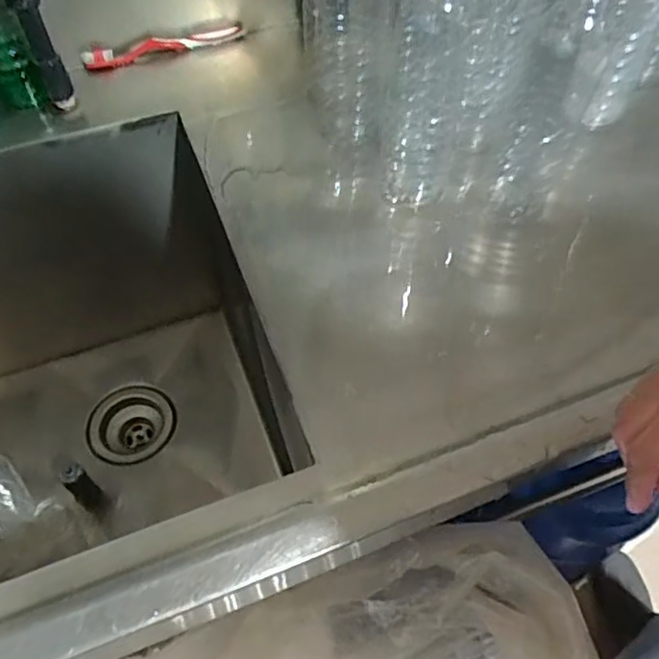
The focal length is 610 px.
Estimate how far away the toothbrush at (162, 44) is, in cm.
69.3
